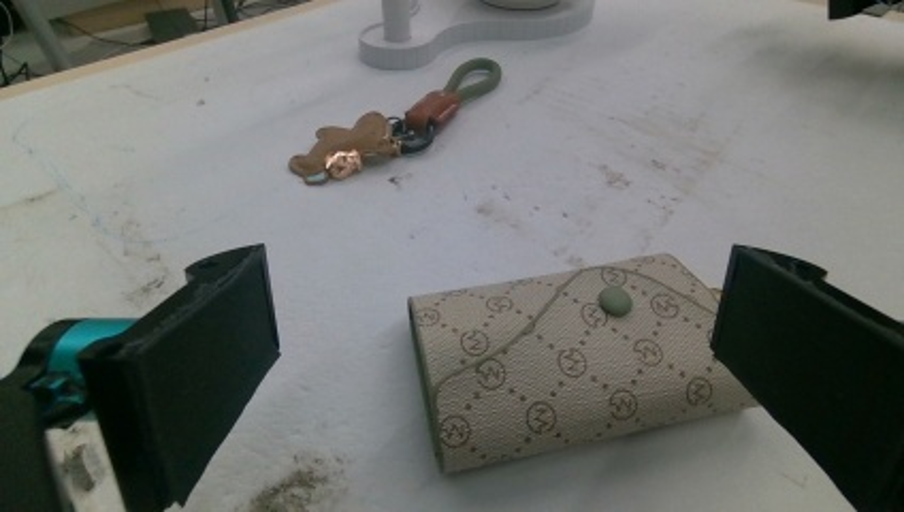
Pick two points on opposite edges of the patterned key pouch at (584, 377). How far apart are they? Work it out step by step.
True size ~ 5.2 cm
Opposite edges: (562, 274), (597, 437)
Apparent size = sqrt((597 - 562)**2 + (437 - 274)**2) = 167 px
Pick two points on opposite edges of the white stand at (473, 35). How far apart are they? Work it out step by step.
True size ~ 16.3 cm
Opposite edges: (361, 35), (559, 35)
Apparent size = 559 - 361 = 198 px
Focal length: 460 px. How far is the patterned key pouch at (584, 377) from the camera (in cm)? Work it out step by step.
Distance = focal length * true size / apparent size = 460 * 5.2 / 167 = 14.3 cm
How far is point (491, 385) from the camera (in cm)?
12.9
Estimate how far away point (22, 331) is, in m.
0.172
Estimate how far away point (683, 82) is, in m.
0.338
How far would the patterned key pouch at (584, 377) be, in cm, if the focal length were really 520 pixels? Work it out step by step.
Distance = focal length * true size / apparent size = 520 * 5.2 / 167 = 16.2 cm
